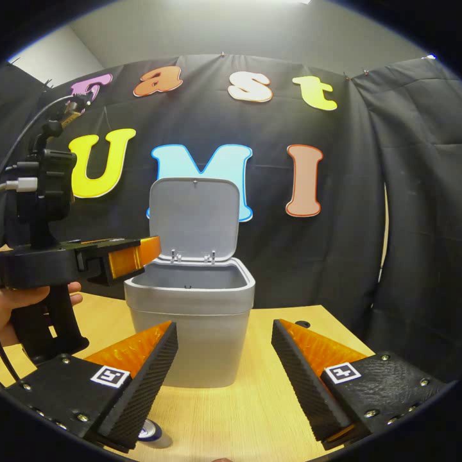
Prompt: Given the white lid at (192, 203) and the grey desktop bin at (192, 290), return the one closer to the camera.
Response: It looks like the grey desktop bin is nearer.

Prompt: How wide is the white lid at (192, 203), so I know how far to open the claw, in cm?
Response: 18.4 cm or so.

